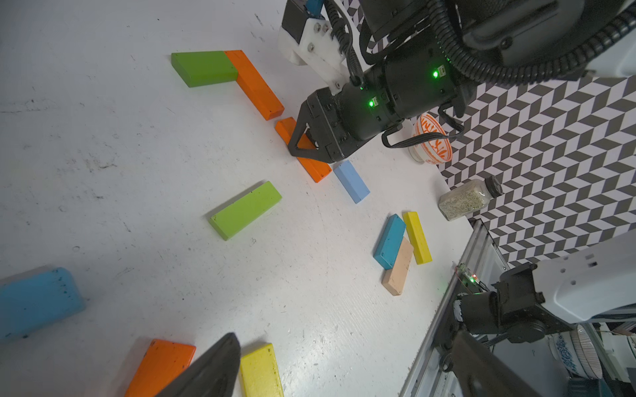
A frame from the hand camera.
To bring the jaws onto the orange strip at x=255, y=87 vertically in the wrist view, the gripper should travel 3.7 inches up.
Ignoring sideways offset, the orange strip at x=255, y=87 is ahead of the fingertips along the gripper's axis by 10.4 inches.
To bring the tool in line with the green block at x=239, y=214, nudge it left.
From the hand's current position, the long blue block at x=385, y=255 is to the right.
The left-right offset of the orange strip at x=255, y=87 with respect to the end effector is 4.2 inches to the left.
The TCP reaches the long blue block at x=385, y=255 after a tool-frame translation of 2.8 inches to the right, 4.5 inches down and 8.0 inches forward.
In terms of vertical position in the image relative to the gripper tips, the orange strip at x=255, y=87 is further up.
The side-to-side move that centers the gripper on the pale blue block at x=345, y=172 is 0.5 inches to the right.
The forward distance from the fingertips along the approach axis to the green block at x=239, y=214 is 5.5 inches.
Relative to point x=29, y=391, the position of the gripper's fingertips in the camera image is higher.
